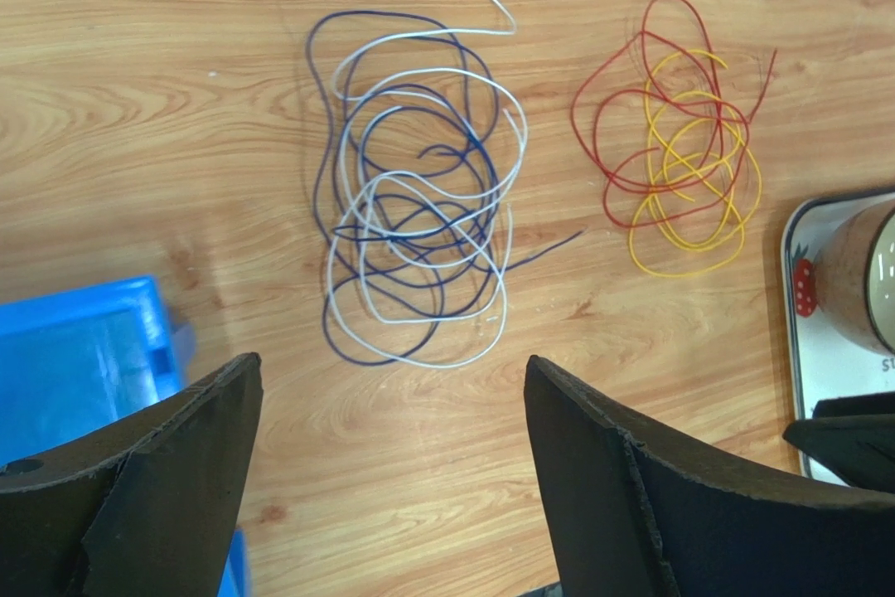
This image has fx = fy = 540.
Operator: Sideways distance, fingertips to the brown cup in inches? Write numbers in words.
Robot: right by fourteen inches
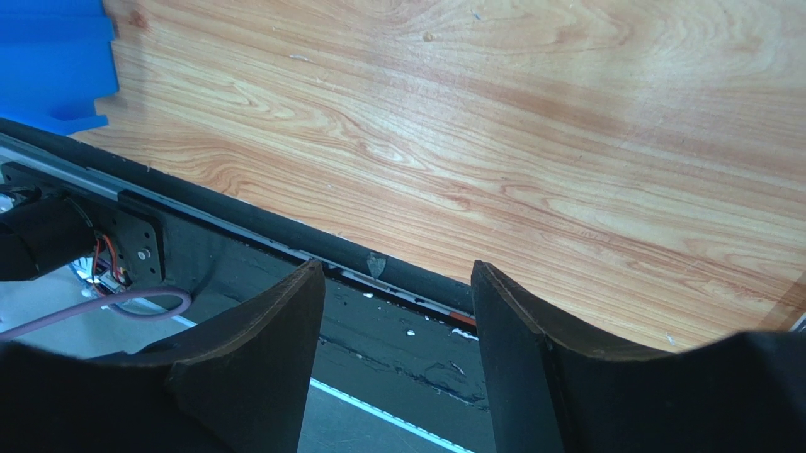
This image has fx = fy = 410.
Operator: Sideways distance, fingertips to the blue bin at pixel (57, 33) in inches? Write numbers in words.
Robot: left by nine inches
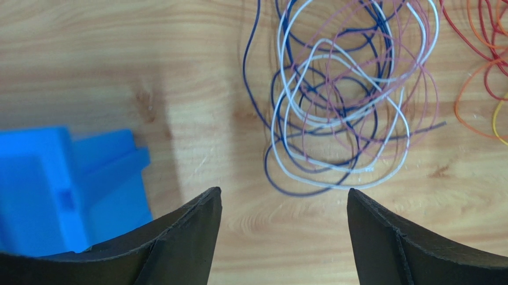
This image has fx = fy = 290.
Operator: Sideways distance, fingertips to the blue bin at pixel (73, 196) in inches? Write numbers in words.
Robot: left by four inches
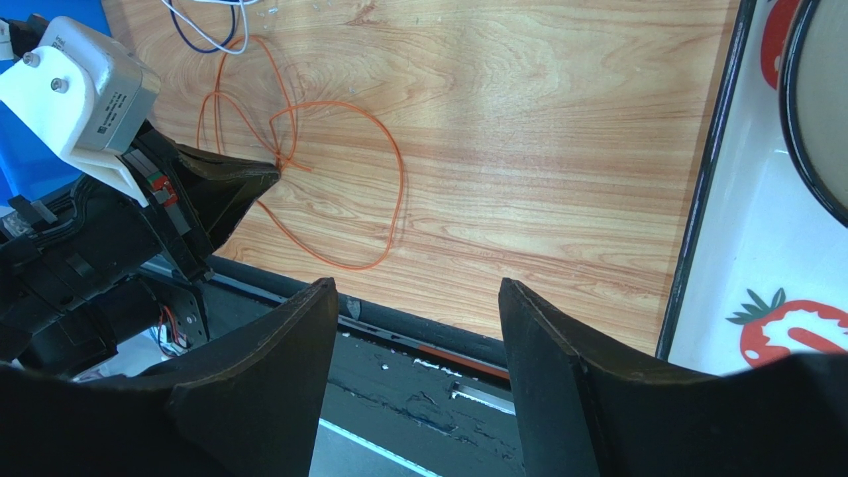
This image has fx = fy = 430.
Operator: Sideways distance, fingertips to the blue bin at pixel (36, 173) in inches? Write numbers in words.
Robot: left by twelve inches
